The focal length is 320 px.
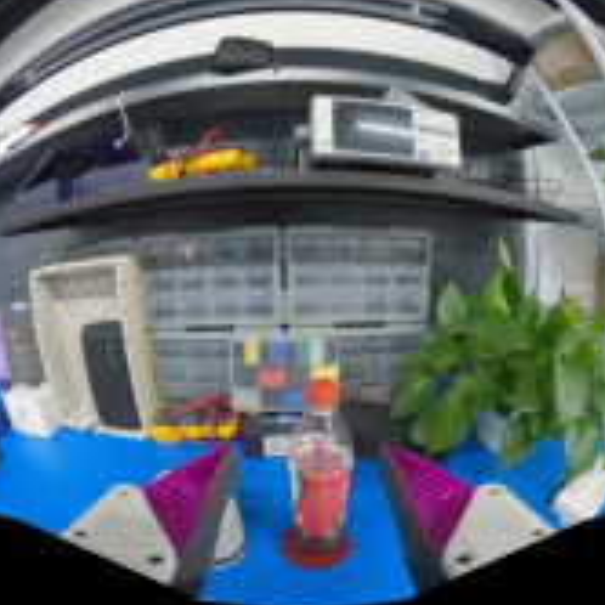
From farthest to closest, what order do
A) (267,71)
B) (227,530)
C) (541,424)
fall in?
1. (267,71)
2. (541,424)
3. (227,530)

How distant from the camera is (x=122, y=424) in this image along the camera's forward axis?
53.9 centimetres

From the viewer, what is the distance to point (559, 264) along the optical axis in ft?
2.39

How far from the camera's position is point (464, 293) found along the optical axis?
0.77 metres

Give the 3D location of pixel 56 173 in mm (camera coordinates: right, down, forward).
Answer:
(-518, -285, 471)

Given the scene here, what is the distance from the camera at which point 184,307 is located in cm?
59.1

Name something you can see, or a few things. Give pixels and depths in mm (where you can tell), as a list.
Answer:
- blue table (41, 482)
- leafy plant (522, 362): 370 mm

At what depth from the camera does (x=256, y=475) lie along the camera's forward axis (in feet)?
1.52

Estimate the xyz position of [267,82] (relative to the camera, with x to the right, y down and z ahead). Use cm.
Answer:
(-6.5, -41.8, 49.0)

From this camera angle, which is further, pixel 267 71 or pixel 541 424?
pixel 267 71

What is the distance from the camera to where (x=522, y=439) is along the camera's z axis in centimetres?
30.9

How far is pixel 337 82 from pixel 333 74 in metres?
0.02

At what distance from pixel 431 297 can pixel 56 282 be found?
896mm

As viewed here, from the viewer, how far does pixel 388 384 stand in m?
0.63

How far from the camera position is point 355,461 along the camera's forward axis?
492mm

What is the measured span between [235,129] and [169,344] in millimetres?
534

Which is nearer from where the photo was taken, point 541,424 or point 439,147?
point 541,424

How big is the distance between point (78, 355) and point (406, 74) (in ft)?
3.25
